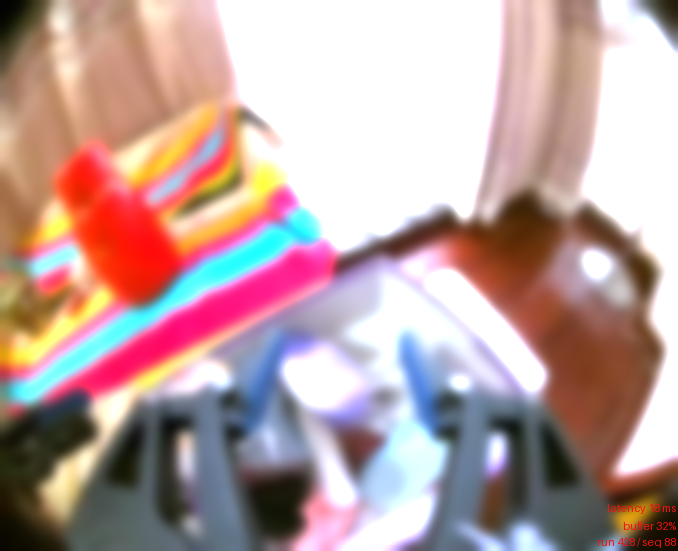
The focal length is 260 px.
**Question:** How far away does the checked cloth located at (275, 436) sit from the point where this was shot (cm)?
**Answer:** 20.3

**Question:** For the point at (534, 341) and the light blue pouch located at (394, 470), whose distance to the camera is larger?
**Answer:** point at (534, 341)

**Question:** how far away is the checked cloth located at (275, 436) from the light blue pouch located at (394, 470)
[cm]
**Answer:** 11.9

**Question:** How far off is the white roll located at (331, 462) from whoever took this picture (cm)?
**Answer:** 20.3

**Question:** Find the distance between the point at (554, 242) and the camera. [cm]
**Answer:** 112.8

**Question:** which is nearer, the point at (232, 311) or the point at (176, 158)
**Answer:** point at (232, 311)

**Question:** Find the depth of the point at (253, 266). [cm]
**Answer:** 32.7

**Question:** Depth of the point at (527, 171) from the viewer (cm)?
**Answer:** 110.9

